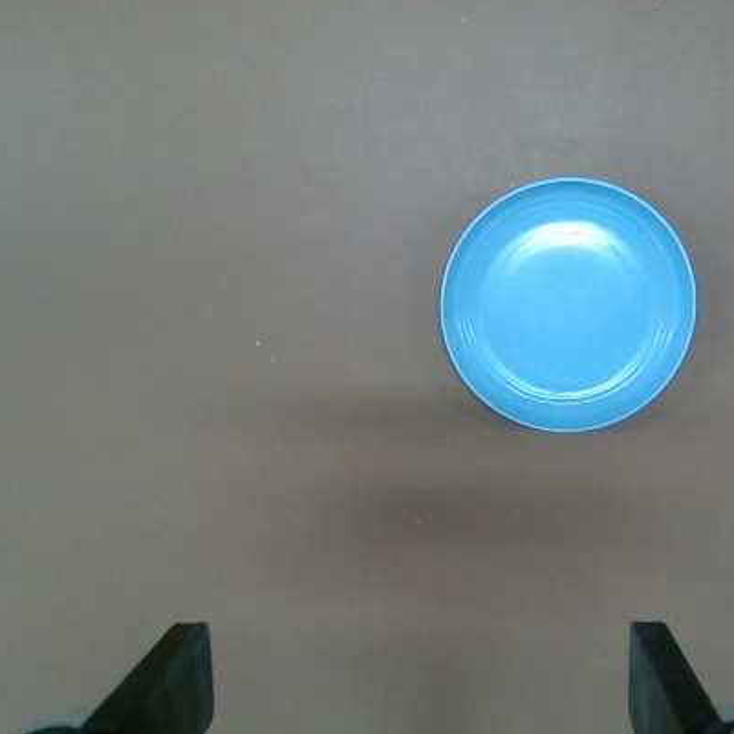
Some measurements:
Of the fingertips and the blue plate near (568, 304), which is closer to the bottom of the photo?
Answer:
The fingertips are closer to the bottom edge than the blue plate near (568, 304).
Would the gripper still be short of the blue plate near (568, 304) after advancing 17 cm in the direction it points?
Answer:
yes
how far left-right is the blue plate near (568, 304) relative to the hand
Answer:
It comes to 3.6 in to the right.
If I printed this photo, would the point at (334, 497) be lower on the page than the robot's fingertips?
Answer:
No.
